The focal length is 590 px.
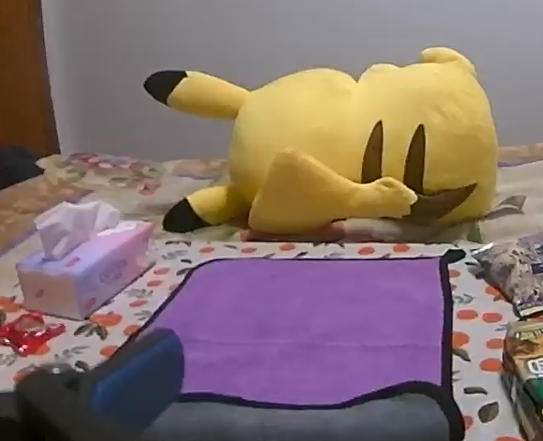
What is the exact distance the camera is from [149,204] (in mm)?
1050

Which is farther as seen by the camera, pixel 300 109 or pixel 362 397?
pixel 300 109

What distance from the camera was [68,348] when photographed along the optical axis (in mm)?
555

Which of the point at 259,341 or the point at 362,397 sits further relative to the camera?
the point at 259,341

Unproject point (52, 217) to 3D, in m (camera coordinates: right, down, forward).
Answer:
(-0.234, -0.001, 0.607)

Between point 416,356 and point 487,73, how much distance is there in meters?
1.462

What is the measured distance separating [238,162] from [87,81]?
1.502 meters

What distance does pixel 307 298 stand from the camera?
1.990ft

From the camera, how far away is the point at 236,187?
2.896 ft

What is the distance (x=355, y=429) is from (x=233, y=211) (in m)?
0.587

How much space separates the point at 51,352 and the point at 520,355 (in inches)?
16.82

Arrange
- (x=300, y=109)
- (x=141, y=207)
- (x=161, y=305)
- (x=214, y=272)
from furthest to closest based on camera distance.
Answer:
(x=141, y=207)
(x=300, y=109)
(x=214, y=272)
(x=161, y=305)

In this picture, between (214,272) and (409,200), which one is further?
(409,200)

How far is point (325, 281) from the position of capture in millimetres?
640

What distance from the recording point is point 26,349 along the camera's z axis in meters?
0.553

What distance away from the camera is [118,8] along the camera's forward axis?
2000 millimetres

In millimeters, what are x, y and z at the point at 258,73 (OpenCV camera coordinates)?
(-51, -481, 1934)

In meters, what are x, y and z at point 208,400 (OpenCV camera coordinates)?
(-0.050, 0.133, 0.432)

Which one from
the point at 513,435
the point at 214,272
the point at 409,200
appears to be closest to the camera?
the point at 513,435

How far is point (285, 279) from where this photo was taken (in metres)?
0.653

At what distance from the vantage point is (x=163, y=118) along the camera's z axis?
2090 mm

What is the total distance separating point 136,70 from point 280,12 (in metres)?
0.572

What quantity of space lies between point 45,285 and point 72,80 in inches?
68.15
